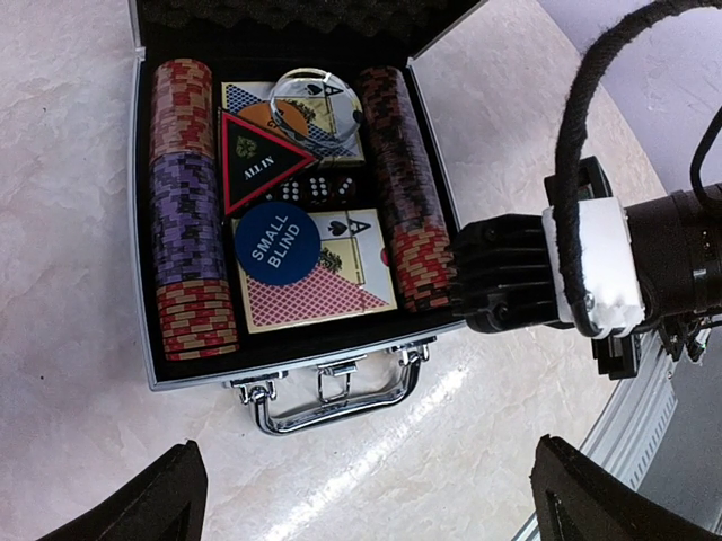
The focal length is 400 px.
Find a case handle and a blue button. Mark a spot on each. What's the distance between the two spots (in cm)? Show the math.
Case handle: at (340, 408), depth ~ 22.8 cm
Blue button: at (276, 236), depth ~ 21.6 cm
Difference across the image ~ 10.7 cm
Depth difference = 22.8 - 21.6 = 1.2 cm
Distance = sqrt(difference across the image**2 + depth difference**2) = sqrt(10.7**2 + 1.2**2) = 10.8 cm
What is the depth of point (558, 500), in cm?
7.7
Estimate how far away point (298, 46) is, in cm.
23.9
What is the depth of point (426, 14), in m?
0.23
